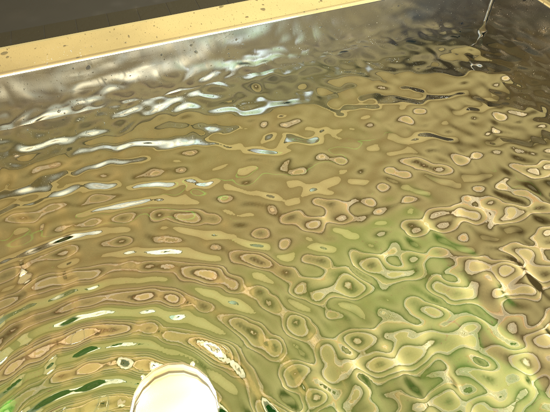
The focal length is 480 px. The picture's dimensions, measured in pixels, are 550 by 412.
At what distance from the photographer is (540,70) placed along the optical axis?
1.02 metres

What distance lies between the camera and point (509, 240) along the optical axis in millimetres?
730

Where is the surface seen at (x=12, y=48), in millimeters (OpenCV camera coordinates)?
(-494, -283, 894)

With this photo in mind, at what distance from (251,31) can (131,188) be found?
397mm

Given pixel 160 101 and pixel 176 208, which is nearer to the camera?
pixel 176 208

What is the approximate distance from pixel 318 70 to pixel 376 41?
6.6 inches

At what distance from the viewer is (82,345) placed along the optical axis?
637 millimetres

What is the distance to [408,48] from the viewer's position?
1083mm

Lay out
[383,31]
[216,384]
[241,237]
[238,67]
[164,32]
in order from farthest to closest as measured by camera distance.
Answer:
[383,31]
[238,67]
[164,32]
[241,237]
[216,384]

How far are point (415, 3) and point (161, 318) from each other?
33.4 inches

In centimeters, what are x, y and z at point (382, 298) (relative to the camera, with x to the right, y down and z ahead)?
(15, 14, 67)

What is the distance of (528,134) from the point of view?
35.2 inches

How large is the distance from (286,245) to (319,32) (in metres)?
0.51

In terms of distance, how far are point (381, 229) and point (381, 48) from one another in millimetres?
517

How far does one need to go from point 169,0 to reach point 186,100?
6.01ft

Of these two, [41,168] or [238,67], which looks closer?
[41,168]

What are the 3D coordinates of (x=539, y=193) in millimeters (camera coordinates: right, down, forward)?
(441, -9, 795)

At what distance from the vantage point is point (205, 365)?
2.02 ft

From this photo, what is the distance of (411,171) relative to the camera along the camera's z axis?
833mm

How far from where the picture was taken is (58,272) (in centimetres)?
70

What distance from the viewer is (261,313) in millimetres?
660

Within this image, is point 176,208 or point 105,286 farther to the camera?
point 176,208

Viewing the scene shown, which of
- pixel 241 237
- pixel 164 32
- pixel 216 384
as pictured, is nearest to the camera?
pixel 216 384
